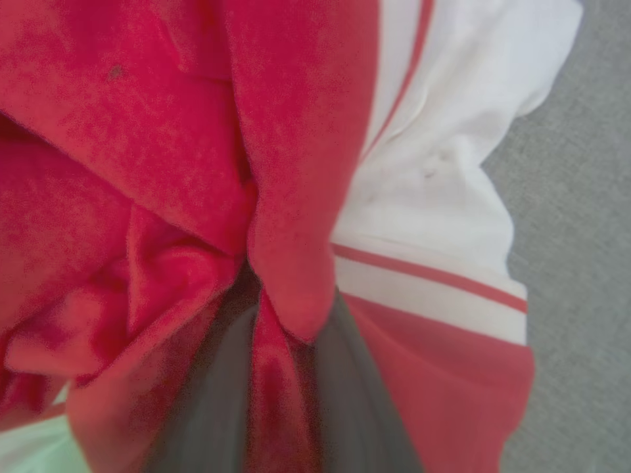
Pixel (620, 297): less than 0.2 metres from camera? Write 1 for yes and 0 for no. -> 1
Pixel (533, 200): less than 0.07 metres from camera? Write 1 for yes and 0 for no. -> 0
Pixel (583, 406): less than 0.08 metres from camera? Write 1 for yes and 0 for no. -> 0
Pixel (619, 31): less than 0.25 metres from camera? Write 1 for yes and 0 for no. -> 1
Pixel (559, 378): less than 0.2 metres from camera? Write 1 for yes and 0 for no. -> 1
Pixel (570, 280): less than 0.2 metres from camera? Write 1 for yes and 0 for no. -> 1
